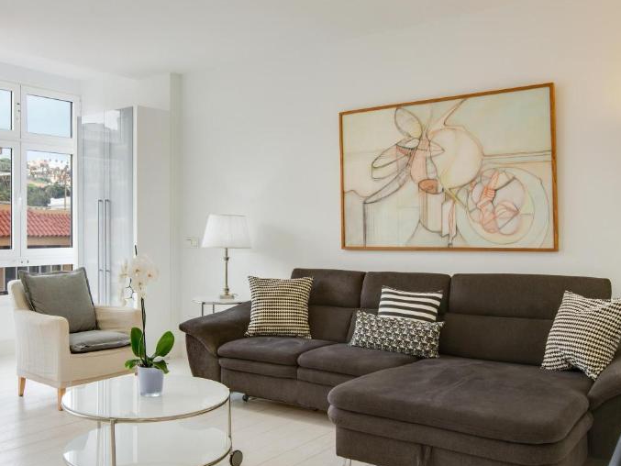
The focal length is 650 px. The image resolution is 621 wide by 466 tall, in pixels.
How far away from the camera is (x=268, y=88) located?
5372 mm

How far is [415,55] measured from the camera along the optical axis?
4.66 meters

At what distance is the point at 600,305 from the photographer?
341 cm

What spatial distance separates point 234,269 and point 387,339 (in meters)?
2.01

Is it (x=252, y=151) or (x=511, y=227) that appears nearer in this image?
(x=511, y=227)

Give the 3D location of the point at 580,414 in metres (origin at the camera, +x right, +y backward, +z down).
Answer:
(1.13, -2.76, 0.76)

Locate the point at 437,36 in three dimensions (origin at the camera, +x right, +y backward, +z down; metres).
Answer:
(0.88, -4.57, -1.37)

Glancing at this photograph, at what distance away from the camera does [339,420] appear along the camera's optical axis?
3.01m

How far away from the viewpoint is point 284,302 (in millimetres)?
4516

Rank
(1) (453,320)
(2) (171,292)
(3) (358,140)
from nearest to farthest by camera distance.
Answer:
(1) (453,320), (3) (358,140), (2) (171,292)

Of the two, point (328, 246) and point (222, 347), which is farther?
point (328, 246)

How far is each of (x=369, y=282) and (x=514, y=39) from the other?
6.07 ft

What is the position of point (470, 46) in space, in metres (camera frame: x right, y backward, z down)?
(1.07, -4.43, -1.26)

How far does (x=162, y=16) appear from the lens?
14.3 ft

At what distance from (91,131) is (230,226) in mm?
1728

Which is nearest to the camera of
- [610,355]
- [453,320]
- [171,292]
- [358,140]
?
[610,355]

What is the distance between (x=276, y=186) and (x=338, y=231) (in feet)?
2.27

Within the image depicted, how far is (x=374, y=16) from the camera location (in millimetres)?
4435

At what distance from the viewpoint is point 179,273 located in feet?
19.4

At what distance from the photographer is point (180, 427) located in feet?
11.1

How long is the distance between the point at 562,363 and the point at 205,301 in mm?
2668

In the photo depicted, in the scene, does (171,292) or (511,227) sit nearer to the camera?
(511,227)

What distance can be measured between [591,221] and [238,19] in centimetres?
264
